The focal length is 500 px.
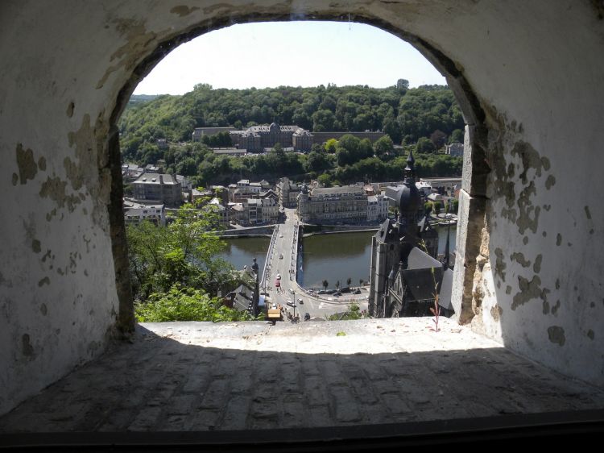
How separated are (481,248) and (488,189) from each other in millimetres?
384

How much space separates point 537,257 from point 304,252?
36865 mm

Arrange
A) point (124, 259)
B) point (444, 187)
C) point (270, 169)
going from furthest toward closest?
point (270, 169) > point (444, 187) > point (124, 259)

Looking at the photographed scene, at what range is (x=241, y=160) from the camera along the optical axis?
63.2 metres

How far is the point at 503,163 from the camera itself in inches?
113

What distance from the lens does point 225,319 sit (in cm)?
525

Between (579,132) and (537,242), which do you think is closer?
(579,132)

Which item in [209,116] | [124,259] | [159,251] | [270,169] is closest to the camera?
[124,259]

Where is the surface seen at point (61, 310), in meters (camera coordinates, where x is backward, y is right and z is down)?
(-2.27, -1.10, 0.38)

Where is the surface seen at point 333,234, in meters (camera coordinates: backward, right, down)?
(-44.50, 2.78, 0.69)

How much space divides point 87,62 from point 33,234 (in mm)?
800

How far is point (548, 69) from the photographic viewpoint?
2166mm

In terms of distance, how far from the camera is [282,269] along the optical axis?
3241 cm

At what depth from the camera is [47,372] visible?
83.9 inches

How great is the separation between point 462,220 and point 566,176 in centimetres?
112

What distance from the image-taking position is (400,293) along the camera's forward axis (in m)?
20.1

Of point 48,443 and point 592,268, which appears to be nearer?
point 48,443

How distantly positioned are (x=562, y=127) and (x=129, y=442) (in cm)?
210

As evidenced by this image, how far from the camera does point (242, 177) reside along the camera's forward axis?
2427 inches

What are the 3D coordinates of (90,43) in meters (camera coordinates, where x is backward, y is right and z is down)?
(-2.12, -0.90, -0.78)

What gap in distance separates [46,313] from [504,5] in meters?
2.35

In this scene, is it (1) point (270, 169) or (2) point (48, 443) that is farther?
(1) point (270, 169)

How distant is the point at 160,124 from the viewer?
75.0 meters
